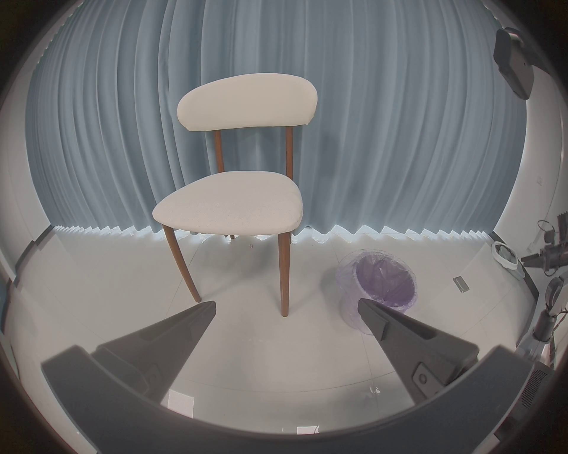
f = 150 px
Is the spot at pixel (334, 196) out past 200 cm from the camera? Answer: No
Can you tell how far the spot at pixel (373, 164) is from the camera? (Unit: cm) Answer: 71.4 cm
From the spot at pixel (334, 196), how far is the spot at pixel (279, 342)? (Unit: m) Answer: 0.762 m
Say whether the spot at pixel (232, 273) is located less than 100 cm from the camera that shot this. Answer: Yes
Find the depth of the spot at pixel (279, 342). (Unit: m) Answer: 0.507 m
